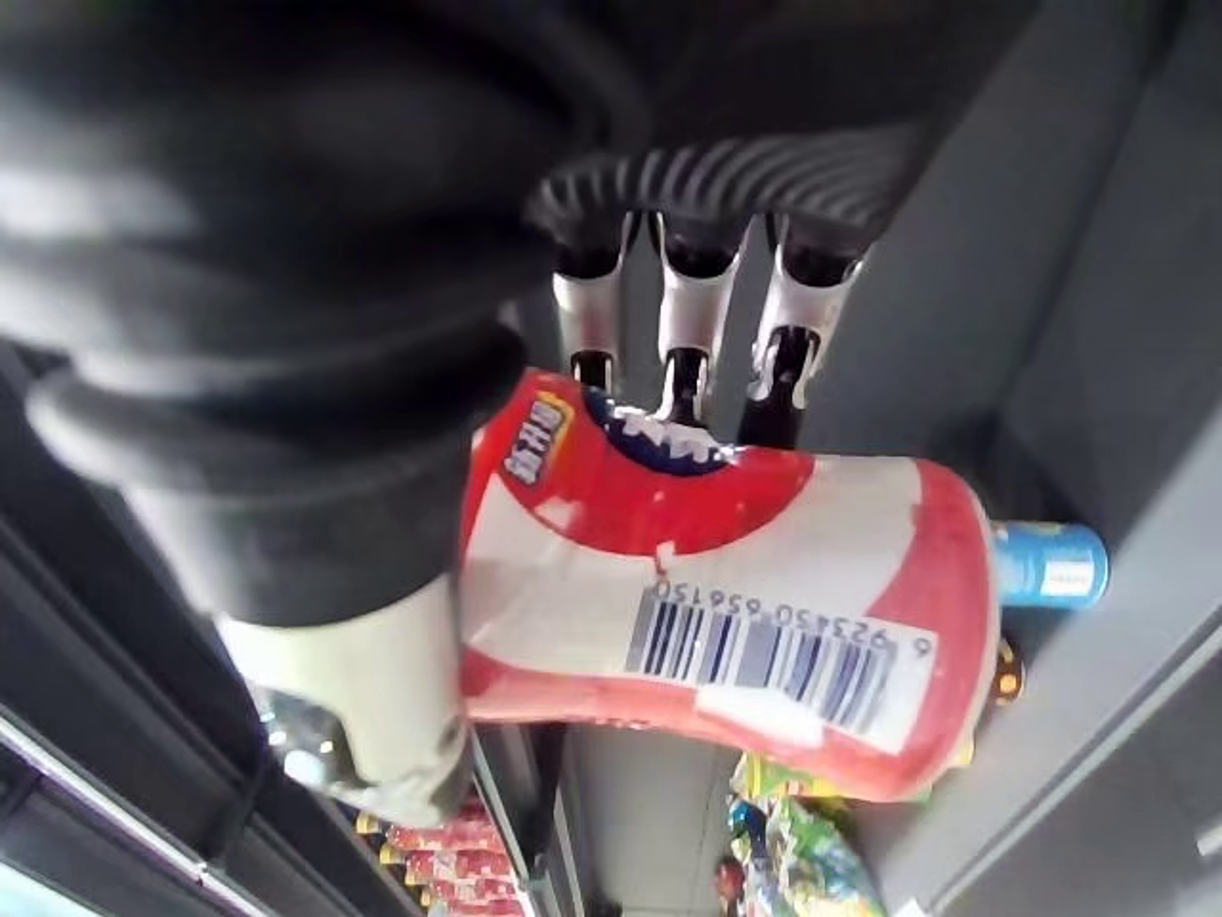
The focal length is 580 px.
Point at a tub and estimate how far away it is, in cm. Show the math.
Position in the image: (743, 612)
Opposite edges: (697, 739), (756, 448)
Size in the image = √((756 - 697)² + (739 - 448)²) = 297 px
Physical size ≈ 5.1 cm
Depth = focal length · physical size / size in the image = 580 · 5.1 / 297 = 10.0 cm
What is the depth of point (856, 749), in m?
0.09
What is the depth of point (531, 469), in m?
0.10
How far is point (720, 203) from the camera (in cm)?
7.9
